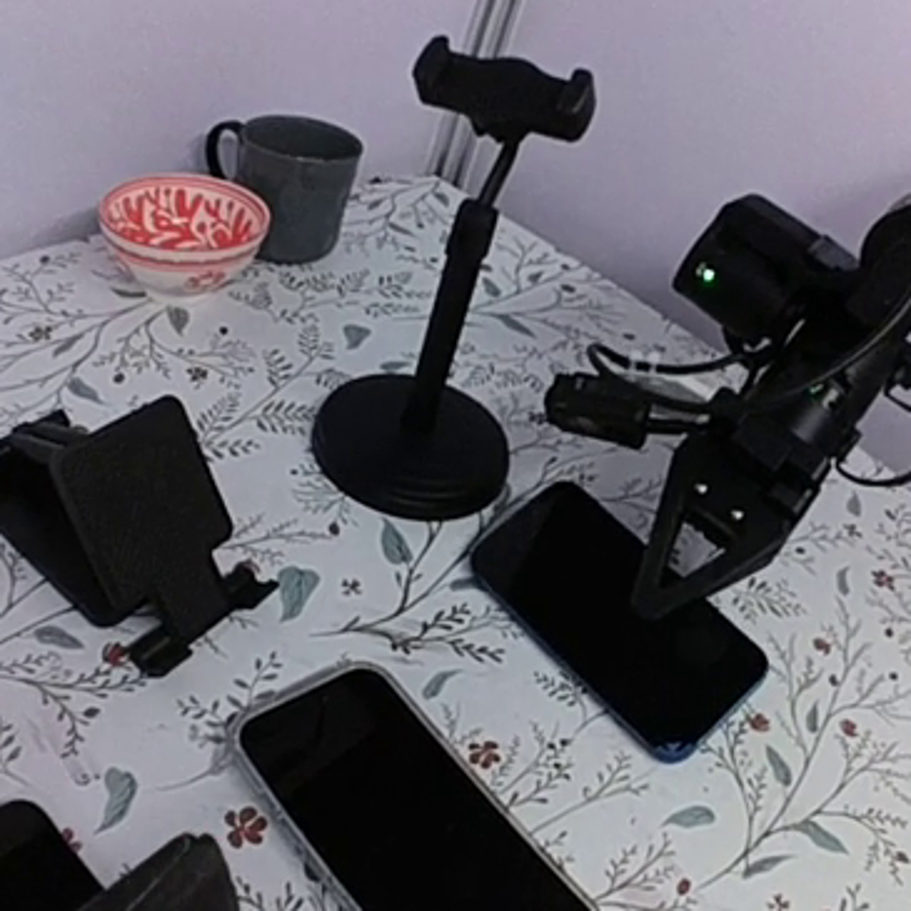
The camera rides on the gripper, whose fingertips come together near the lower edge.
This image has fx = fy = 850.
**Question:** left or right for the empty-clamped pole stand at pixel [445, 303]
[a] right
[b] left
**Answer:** b

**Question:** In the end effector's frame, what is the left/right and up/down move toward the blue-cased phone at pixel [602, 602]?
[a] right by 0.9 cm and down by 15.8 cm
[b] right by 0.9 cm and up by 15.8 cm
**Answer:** a

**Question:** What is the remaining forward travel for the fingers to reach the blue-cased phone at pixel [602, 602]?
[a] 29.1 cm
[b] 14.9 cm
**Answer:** a

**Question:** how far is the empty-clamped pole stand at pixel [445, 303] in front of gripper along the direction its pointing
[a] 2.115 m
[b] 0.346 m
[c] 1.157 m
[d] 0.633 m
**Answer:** b

